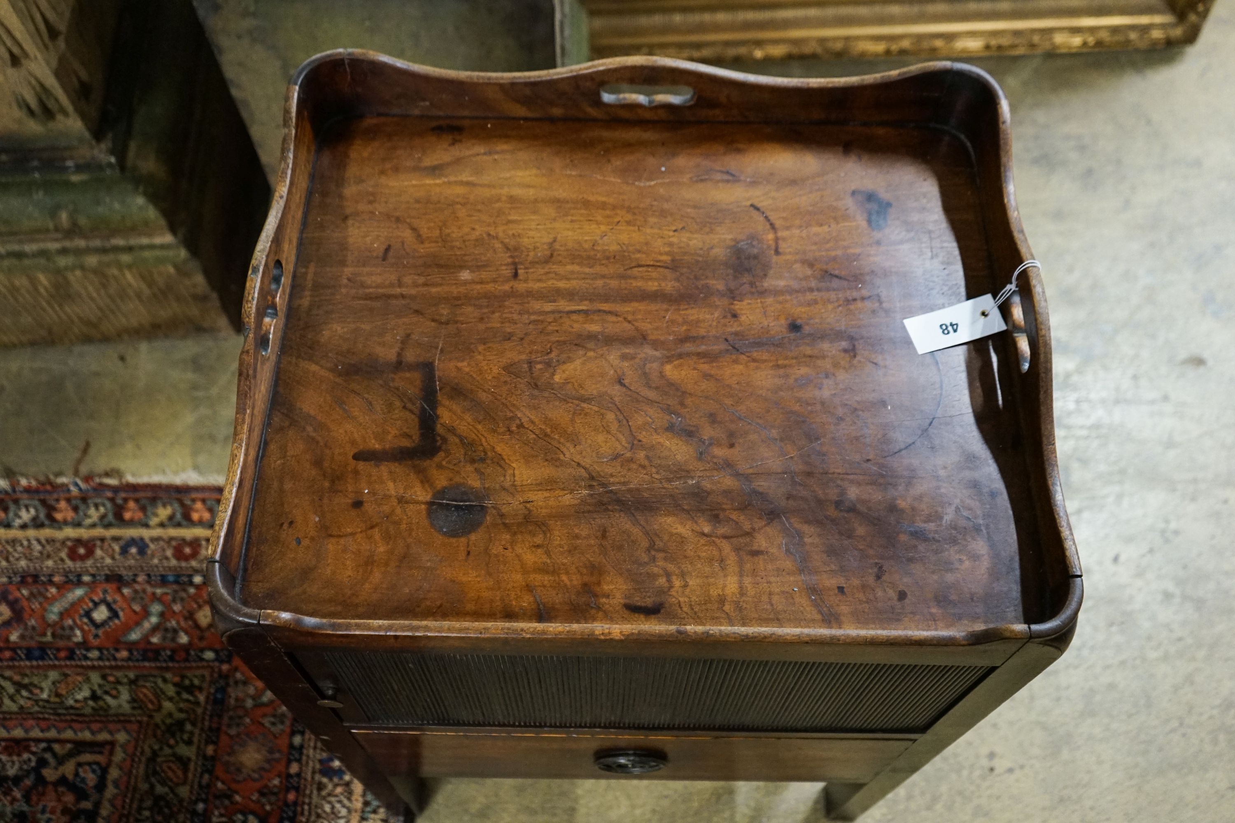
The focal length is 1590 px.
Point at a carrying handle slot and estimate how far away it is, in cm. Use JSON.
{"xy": [646, 95], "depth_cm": 114.8}
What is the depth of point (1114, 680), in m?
1.31
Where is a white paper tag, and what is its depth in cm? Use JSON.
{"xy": [955, 325], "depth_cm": 101.8}
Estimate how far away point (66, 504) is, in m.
1.34
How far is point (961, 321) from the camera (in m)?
1.02
